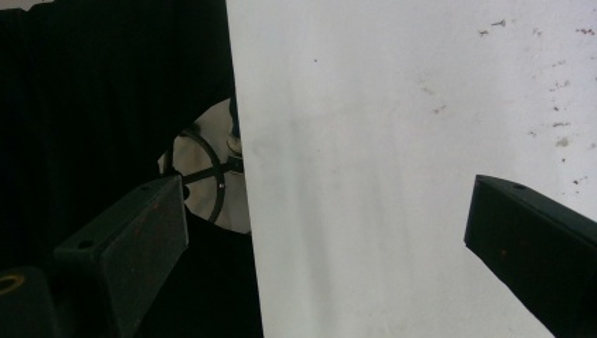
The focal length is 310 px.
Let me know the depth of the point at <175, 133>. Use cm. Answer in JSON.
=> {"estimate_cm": 37.8}
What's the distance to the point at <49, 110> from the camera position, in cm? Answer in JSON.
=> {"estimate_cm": 27.9}
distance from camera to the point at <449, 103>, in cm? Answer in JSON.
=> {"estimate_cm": 17.8}
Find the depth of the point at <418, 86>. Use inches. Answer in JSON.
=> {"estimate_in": 7.1}
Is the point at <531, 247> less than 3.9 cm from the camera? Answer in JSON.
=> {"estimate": false}
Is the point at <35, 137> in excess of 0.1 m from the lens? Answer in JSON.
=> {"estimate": true}
